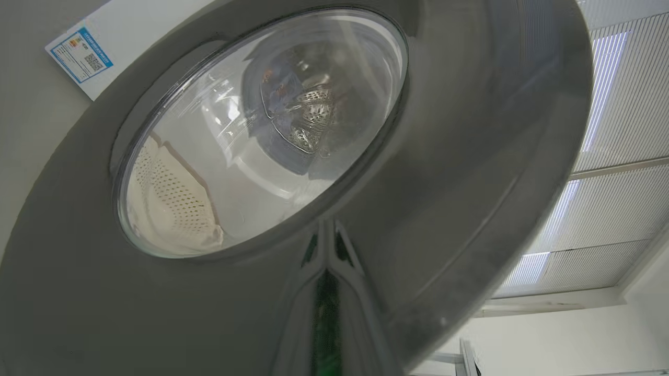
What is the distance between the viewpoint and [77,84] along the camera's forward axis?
47.1 cm

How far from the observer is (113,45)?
41.2 centimetres

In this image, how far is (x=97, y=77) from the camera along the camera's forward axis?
0.457m

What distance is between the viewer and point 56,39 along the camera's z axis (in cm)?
41.2

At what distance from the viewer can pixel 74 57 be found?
432 millimetres

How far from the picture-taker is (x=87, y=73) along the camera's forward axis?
17.87 inches

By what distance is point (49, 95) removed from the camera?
0.428 m
